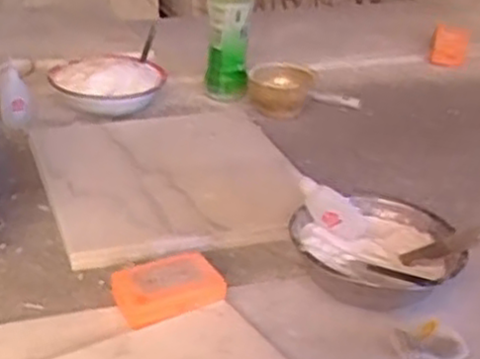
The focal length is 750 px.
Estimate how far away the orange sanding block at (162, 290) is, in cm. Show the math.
Opposite edges: (115, 304), (217, 270)
Physical span ≈ 9.9 cm
Apparent span = √((217 - 115)² + (304 - 270)²) = 108 px
Distance = focal length · physical span / apparent span = 750 · 9.9 / 108 = 68.8 cm
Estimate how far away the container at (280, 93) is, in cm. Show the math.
Opposite edges: (247, 85), (314, 85)
Physical span ≈ 9.9 cm
Apparent span = 314 - 247 = 67 px
Distance = focal length · physical span / apparent span = 750 · 9.9 / 67 = 110.8 cm
